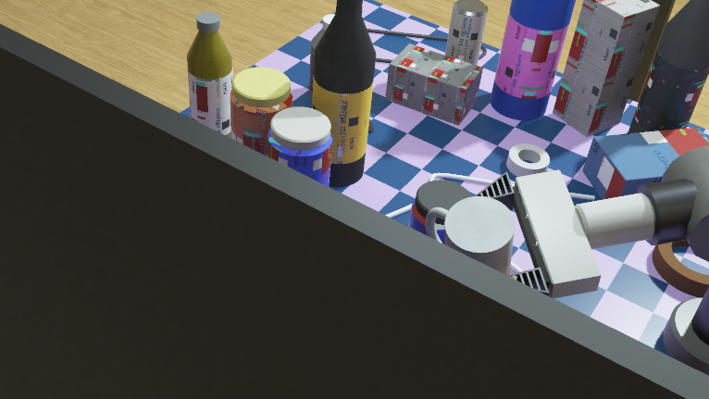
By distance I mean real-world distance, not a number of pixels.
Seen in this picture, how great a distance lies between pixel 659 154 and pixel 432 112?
0.330 metres

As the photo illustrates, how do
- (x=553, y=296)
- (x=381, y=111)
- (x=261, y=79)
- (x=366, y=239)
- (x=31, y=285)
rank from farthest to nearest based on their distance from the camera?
(x=381, y=111)
(x=261, y=79)
(x=553, y=296)
(x=31, y=285)
(x=366, y=239)

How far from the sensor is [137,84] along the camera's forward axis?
260.2 cm

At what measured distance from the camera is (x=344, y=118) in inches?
42.24

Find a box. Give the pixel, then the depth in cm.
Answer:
[433,83], 125.3 cm

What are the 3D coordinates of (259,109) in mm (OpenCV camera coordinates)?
(-118, -111, 1060)

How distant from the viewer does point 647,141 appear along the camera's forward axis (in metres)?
1.175

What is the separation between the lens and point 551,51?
4.014 feet

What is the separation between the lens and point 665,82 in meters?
1.182

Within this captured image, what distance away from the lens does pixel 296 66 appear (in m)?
1.366

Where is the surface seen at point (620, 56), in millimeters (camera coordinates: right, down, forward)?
(374, -200, 1199)

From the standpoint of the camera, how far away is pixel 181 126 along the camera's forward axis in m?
0.523

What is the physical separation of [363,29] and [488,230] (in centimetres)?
34.5

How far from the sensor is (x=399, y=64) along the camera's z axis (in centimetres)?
127.1

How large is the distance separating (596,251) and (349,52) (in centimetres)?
40.4

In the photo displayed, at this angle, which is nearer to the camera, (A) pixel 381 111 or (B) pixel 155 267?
(B) pixel 155 267

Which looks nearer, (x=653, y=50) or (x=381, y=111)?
(x=381, y=111)

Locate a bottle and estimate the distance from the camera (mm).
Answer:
[210,75], 1116 mm

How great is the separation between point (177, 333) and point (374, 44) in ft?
2.898
